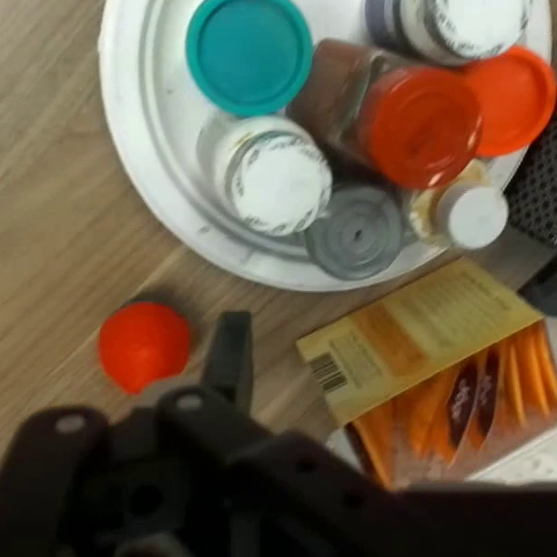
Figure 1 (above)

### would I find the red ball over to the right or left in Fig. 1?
Left.

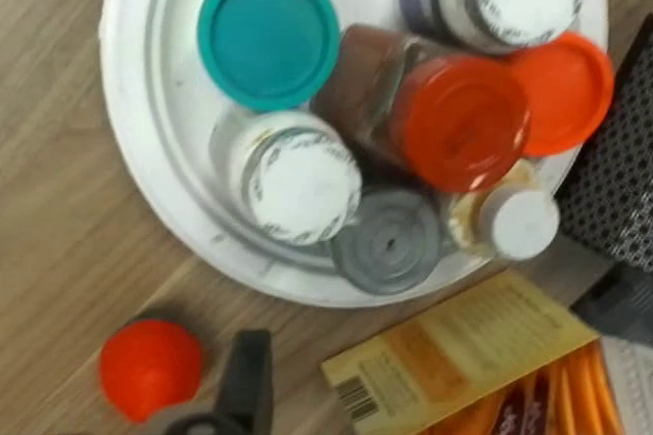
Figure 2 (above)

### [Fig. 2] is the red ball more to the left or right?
Left.

